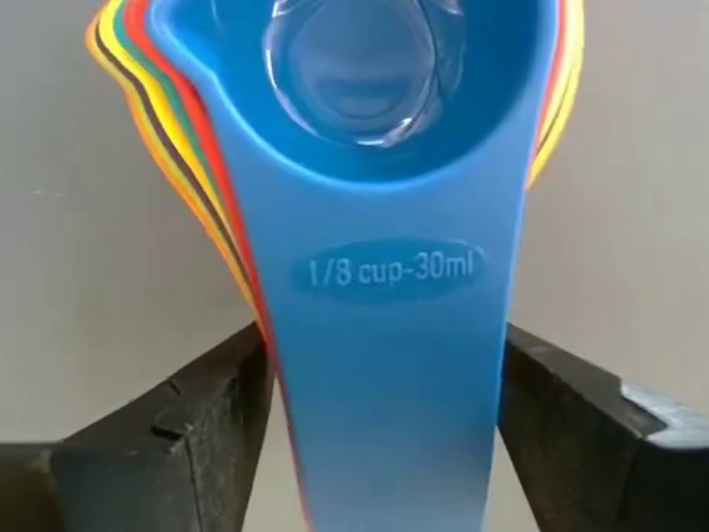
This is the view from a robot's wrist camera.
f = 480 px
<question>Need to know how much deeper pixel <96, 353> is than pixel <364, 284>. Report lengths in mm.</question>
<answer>Roughly 68 mm.</answer>
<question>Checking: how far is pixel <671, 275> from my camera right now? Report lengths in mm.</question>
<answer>Roughly 149 mm.</answer>
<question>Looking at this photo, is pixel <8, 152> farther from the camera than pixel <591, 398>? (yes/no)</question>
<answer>Yes.</answer>
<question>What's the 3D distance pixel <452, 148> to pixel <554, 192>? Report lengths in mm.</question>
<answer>Roughly 90 mm.</answer>
